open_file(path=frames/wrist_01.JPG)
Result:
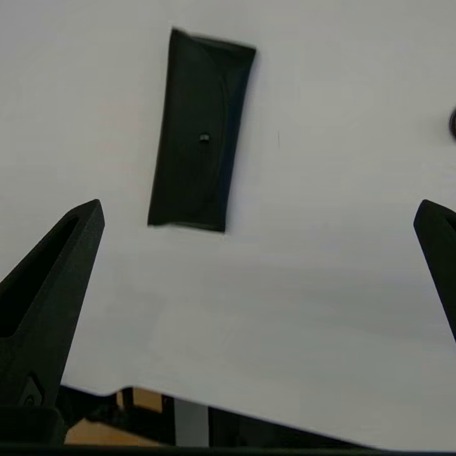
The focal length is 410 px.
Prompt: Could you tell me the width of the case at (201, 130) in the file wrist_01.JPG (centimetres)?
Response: 6.7

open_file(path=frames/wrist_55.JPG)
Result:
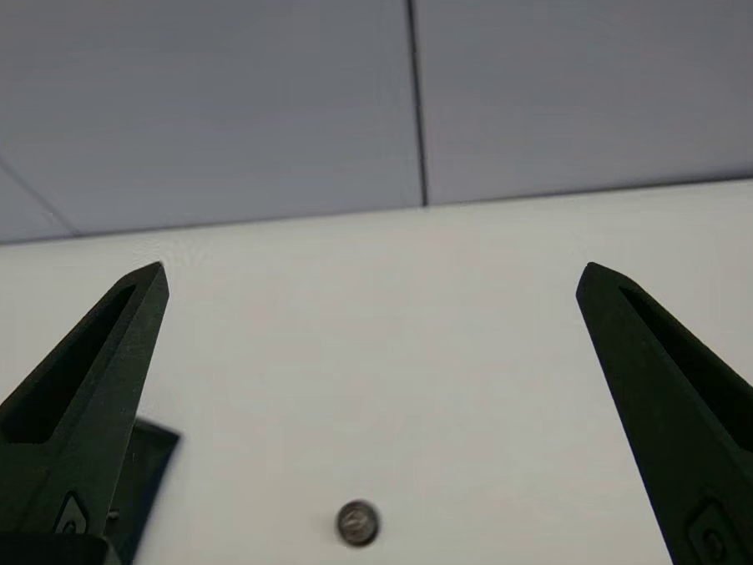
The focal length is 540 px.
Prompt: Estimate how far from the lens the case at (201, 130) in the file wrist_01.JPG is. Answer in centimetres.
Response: 35.1

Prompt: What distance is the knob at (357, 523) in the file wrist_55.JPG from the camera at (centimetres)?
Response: 42.1

